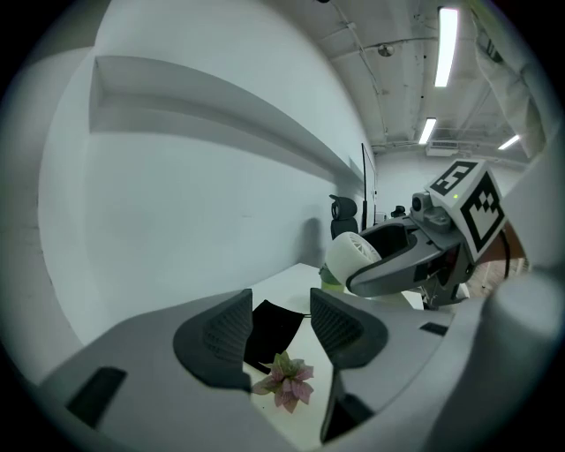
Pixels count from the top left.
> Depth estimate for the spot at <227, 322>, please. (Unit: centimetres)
6.7 cm
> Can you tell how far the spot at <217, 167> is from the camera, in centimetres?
45.9 cm
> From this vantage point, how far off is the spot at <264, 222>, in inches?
25.6 in
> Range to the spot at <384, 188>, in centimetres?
378.5 cm
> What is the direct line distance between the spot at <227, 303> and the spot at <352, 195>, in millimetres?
2126 mm
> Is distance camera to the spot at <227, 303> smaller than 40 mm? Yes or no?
No
